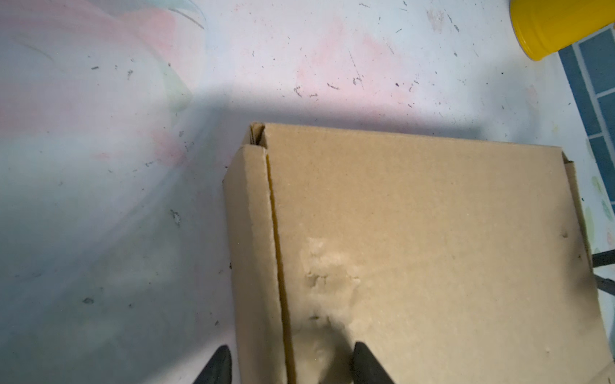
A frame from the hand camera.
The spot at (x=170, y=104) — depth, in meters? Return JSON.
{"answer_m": 0.129}

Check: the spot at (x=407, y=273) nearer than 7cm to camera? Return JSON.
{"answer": false}

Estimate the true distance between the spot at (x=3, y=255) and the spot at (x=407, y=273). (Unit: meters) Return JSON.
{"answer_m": 0.170}

